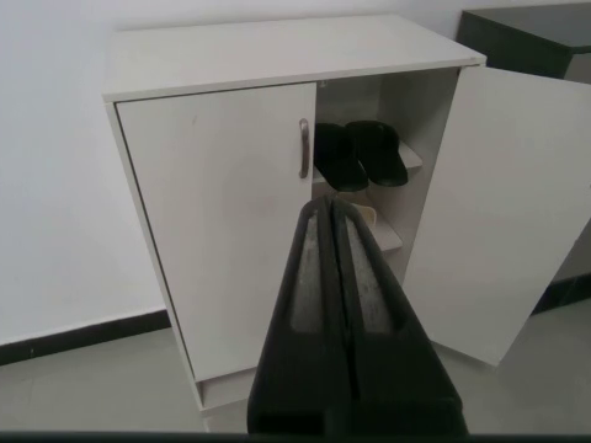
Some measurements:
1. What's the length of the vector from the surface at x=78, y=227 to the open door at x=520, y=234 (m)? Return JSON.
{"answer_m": 0.801}
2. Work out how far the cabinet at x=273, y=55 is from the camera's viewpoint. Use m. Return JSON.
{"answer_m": 0.521}
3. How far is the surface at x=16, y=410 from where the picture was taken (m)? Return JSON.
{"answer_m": 0.885}
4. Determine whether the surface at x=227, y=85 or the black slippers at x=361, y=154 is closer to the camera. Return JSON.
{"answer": "surface at x=227, y=85"}
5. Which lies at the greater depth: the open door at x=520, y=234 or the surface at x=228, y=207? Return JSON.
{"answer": "open door at x=520, y=234"}
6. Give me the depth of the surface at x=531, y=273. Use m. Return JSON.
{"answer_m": 0.670}
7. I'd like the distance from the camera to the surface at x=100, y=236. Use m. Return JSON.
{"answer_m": 0.826}
